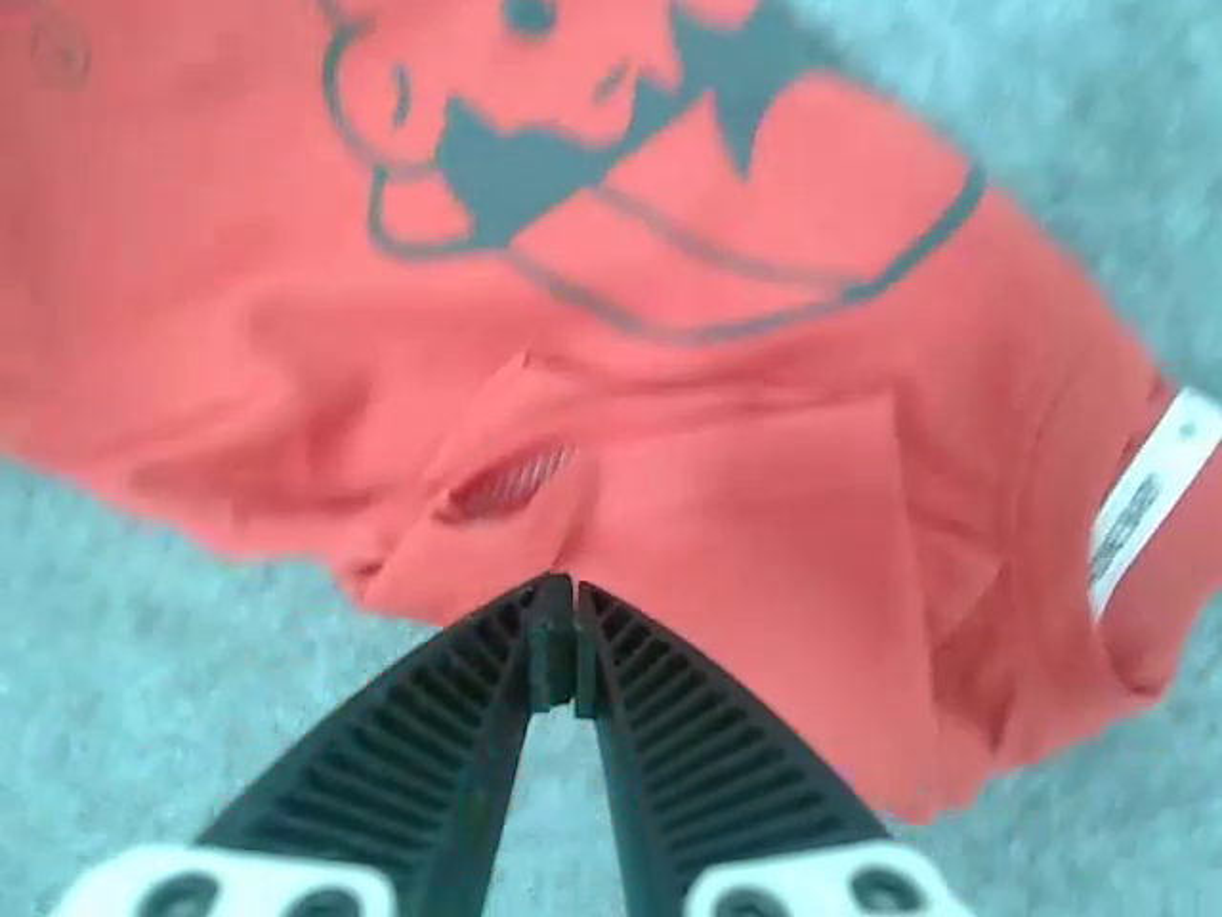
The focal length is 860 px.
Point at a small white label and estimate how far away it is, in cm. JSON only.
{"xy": [1186, 438], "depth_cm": 16.1}
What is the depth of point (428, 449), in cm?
16.9
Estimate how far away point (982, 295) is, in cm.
16.8
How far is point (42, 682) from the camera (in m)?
0.183
